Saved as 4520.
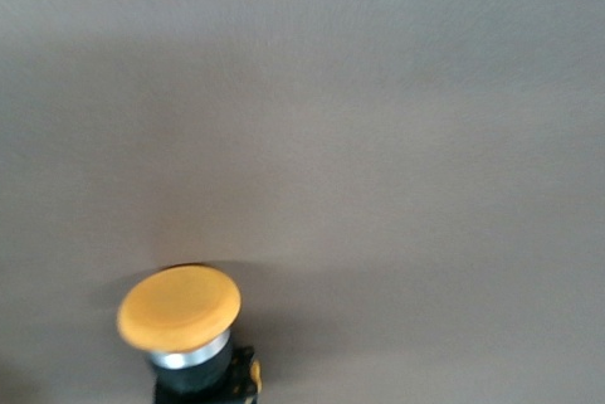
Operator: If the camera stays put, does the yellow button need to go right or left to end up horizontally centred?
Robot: Right
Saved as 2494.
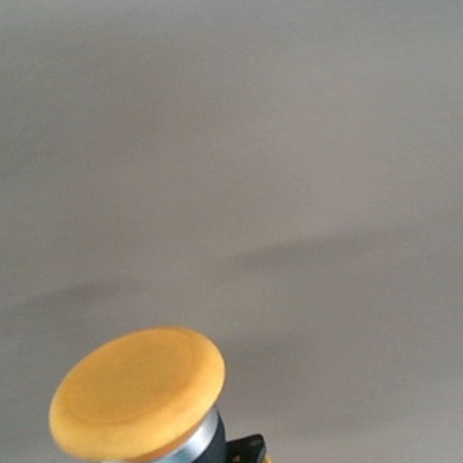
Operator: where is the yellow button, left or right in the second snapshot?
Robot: Left
